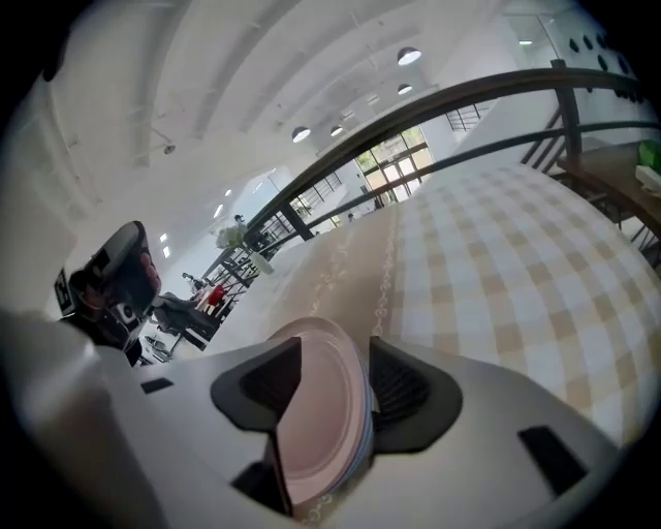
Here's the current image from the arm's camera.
(1) Find the real distance, not the image one, between the spot at 268,336 and the spot at 427,284.
A. 379 mm
B. 191 mm
Solution: A. 379 mm
(2) Given the spot at 426,249 and the spot at 266,292, return the one farther from the camera.
A. the spot at 426,249
B. the spot at 266,292
Solution: B. the spot at 266,292
(3) How far apart, point to point, are the spot at 409,216 and the spot at 266,292?
A. 556 mm
B. 317 mm
C. 1711 mm
D. 976 mm
Solution: A. 556 mm
(4) Distance of the spot at 317,172 from the lens?
A. 614 mm
B. 1299 mm
Solution: A. 614 mm
(5) how about the spot at 410,318, is it farther than 98 mm from the camera
A. No
B. Yes
Solution: B. Yes
(6) How much distance separates the camera from the spot at 409,216?
A. 688 mm
B. 225 mm
C. 129 mm
D. 394 mm
Solution: D. 394 mm
